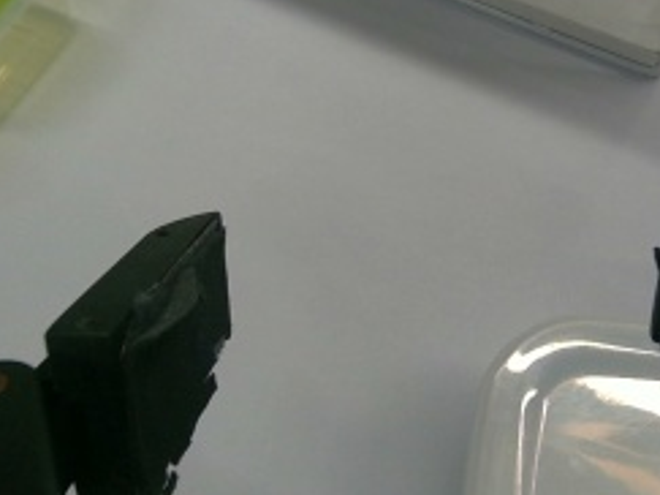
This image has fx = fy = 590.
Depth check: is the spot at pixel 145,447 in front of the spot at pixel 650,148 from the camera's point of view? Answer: Yes.
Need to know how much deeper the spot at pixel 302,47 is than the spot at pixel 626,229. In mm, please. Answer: Around 63 millimeters.
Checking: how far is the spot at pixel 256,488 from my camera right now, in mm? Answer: Around 213 millimeters.
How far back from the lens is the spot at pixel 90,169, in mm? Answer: Around 279 millimeters.
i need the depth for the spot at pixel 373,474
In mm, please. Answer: Around 209 millimeters.
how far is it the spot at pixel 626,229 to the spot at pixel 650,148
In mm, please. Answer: Around 42 millimeters.
